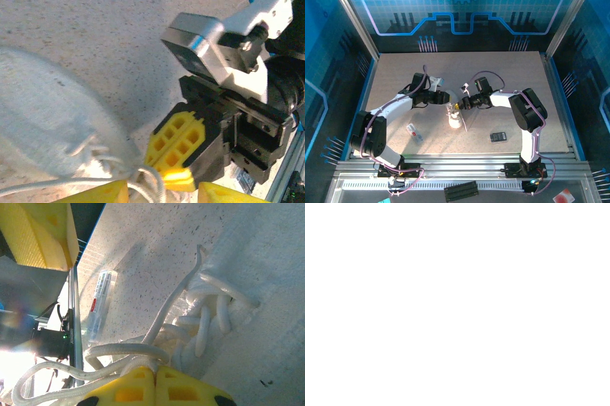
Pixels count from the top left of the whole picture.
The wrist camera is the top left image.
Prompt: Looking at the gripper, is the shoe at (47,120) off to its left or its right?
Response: left

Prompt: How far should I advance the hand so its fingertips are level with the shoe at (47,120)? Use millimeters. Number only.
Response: 71

